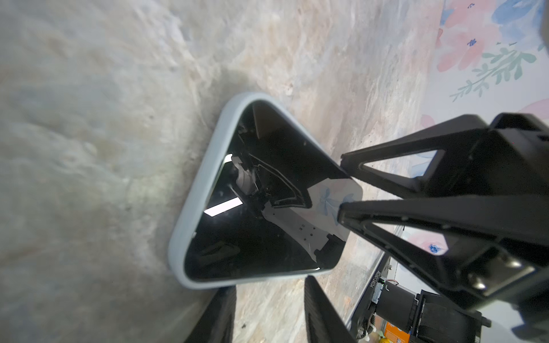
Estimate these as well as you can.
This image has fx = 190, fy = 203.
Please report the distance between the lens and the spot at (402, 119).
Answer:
Close to 30.9 centimetres.
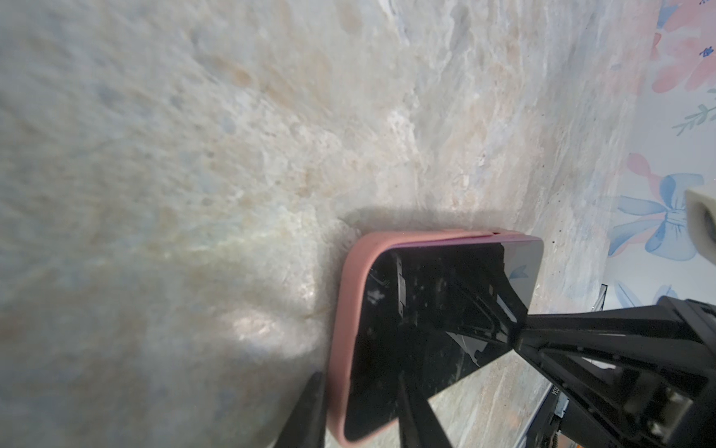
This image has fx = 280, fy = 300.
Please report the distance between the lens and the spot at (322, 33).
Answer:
Close to 7.5 centimetres.
